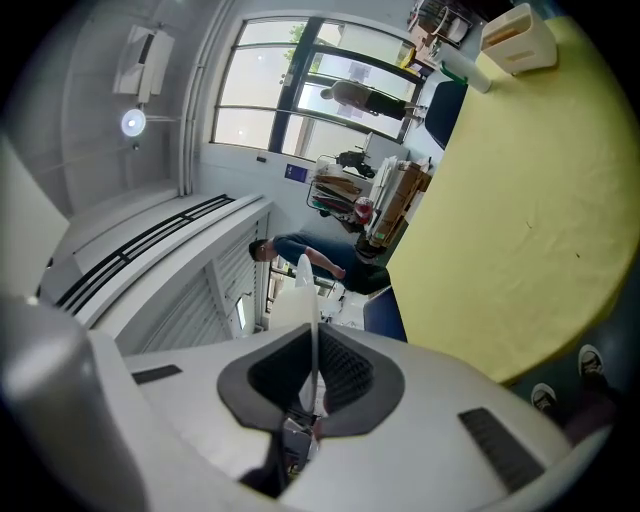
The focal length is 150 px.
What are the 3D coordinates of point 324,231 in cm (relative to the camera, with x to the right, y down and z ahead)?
(15.0, -52.0, 353.5)

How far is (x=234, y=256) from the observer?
114.15 inches

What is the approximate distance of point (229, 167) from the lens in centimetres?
298.3

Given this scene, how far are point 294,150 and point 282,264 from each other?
3.178 metres

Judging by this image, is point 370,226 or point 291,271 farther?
point 291,271

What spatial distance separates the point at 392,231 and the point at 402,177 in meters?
0.753

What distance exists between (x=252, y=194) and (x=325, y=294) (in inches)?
148.00

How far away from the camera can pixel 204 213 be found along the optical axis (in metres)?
2.544

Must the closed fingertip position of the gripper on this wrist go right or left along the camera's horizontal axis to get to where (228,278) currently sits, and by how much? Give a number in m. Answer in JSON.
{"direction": "left", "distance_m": 1.849}

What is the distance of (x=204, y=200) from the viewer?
3.106 m

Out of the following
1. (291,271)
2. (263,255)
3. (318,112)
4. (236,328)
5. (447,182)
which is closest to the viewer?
(447,182)

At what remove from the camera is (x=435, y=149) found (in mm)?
1472

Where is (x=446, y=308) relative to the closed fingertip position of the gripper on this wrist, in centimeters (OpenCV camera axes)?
(36.0, 9.8, 22.3)

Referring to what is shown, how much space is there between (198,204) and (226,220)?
51.90 inches

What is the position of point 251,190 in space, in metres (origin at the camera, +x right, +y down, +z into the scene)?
(-1.555, -1.473, 3.221)

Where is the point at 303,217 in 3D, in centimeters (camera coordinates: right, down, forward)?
(-33.7, -82.9, 341.0)

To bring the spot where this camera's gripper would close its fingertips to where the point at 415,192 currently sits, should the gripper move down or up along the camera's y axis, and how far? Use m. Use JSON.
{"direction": "up", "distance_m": 0.839}

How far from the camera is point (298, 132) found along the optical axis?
2701 mm

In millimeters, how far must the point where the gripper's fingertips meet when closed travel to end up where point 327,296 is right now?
5134

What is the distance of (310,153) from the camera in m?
2.916

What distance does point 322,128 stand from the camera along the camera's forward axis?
102.39 inches

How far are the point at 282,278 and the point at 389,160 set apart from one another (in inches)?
173.52

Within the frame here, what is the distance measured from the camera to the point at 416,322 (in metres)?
0.422

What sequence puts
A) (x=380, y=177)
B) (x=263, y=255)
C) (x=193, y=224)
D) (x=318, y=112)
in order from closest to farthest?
(x=263, y=255) < (x=193, y=224) < (x=380, y=177) < (x=318, y=112)

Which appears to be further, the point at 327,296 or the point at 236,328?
the point at 327,296

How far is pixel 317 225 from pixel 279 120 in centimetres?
248.6

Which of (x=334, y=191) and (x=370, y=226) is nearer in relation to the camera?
(x=370, y=226)
